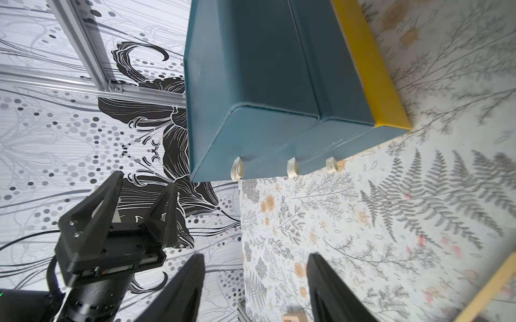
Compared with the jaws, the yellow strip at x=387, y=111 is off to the right.
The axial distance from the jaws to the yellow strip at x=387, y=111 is 130 millimetres.
